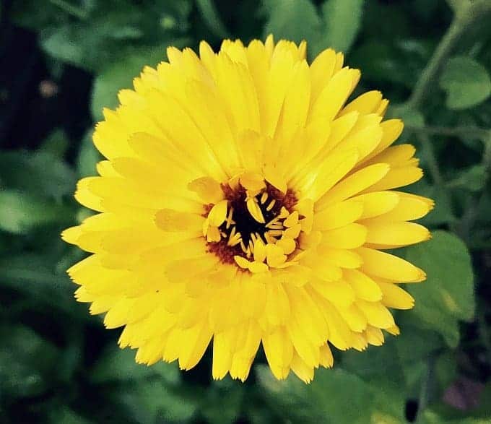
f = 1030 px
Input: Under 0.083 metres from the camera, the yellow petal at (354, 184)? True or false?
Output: false
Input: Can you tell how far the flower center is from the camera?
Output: 0.180 metres
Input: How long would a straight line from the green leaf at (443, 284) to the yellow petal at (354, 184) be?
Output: 0.036 metres
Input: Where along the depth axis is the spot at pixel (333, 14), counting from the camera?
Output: 0.218 metres
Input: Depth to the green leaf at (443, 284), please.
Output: 0.190 metres
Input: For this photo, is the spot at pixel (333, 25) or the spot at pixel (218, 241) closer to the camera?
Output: the spot at pixel (218, 241)
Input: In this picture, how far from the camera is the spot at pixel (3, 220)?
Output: 0.218 metres
